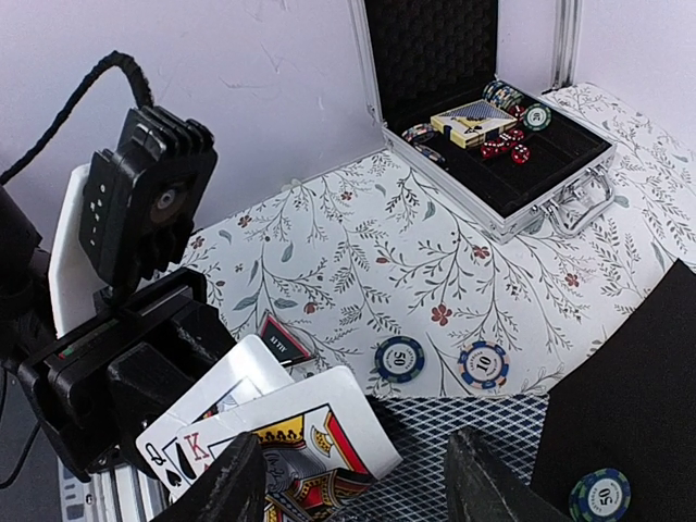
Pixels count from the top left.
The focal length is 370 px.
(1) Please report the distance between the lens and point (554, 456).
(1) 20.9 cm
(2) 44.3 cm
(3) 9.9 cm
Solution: 1
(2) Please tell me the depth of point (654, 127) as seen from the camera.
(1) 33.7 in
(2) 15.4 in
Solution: 2
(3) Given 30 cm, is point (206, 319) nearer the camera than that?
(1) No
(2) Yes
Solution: 2
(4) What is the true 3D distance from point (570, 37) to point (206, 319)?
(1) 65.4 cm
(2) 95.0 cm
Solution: 1
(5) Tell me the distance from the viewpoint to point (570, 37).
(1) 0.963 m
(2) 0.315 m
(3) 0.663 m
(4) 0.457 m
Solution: 4
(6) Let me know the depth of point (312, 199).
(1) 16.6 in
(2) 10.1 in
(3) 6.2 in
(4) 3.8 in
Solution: 1
